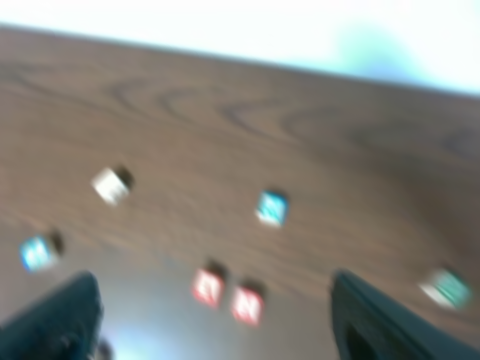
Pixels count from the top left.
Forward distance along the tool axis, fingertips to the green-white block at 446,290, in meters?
about 0.234 m
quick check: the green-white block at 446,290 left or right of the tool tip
right
